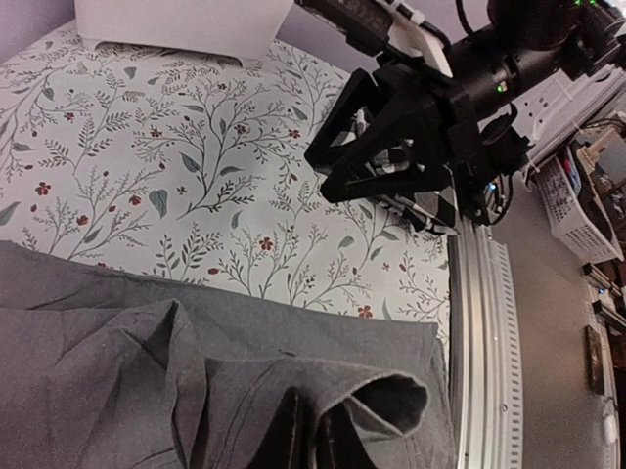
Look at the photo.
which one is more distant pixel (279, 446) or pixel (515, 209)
Pixel (515, 209)

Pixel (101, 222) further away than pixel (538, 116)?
No

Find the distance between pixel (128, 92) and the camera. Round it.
Approximately 0.36 metres

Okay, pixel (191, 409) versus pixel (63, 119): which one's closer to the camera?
Pixel (191, 409)

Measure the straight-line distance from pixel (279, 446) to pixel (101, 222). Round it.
Approximately 0.28 metres

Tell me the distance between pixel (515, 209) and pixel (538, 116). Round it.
Approximately 0.26 metres

